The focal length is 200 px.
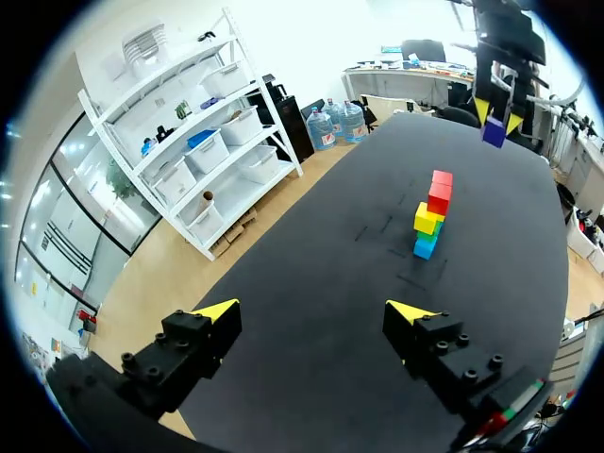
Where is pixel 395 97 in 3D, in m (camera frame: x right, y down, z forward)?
(1.171, -1.833, 2.104)

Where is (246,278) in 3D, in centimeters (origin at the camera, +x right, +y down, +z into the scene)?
(-12.6, 9.5, 36.9)

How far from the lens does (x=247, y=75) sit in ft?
3.577

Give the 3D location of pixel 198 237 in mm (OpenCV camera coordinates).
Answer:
(-856, 51, 1346)

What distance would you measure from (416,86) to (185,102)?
2541mm

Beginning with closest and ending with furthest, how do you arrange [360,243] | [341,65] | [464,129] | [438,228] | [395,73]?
[438,228] → [360,243] → [464,129] → [395,73] → [341,65]

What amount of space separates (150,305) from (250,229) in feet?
4.269

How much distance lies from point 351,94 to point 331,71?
1.418ft

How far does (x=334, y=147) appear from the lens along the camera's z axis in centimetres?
193.6

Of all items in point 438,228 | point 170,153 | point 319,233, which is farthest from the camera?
point 170,153

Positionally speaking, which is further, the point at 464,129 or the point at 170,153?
the point at 170,153

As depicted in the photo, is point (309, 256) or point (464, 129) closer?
point (309, 256)

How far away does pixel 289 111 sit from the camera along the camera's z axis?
1.570 m

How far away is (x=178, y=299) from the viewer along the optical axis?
1.305 meters

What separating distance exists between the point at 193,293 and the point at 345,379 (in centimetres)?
148.5

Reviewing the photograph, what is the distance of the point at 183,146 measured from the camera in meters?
1.276

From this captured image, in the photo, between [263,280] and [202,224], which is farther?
[202,224]

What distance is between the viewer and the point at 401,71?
143.1 cm

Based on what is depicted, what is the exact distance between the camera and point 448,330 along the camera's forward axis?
6.0 centimetres

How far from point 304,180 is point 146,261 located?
2.097 meters

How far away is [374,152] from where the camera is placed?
514mm

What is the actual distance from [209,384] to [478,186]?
2.283 ft

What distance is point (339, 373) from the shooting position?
0.728 ft
